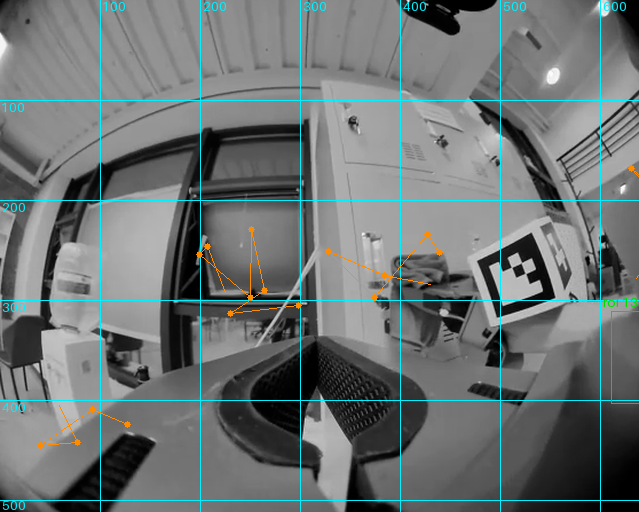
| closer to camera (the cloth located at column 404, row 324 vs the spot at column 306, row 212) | The cloth located at column 404, row 324 |
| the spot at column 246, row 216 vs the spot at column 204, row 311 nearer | The spot at column 204, row 311 |
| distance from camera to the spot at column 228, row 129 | 125 centimeters |
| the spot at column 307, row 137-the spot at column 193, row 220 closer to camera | The spot at column 193, row 220 |
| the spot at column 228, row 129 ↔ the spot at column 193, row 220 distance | 94 centimeters |
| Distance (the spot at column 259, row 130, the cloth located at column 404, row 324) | 178 centimeters |
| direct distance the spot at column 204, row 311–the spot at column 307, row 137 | 152 centimeters |
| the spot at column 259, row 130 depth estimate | 131 centimeters |
